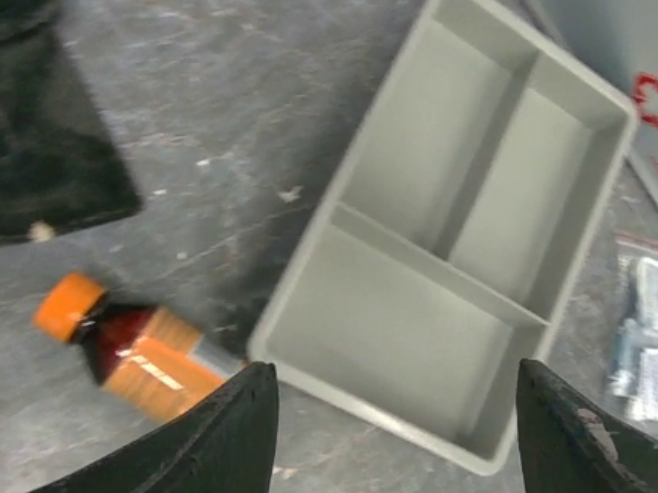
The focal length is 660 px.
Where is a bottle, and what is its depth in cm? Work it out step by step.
Location: (156, 362)
Edges: (105, 389), (160, 307)
Size in pixels = sqrt((160 - 105)**2 + (389 - 307)**2) = 99 px
True size ~ 4.0 cm
Distance = focal length * true size / size in pixels = 660 * 4.0 / 99 = 26.7 cm
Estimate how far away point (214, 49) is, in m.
0.340
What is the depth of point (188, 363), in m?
0.281
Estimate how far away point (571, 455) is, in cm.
10.0
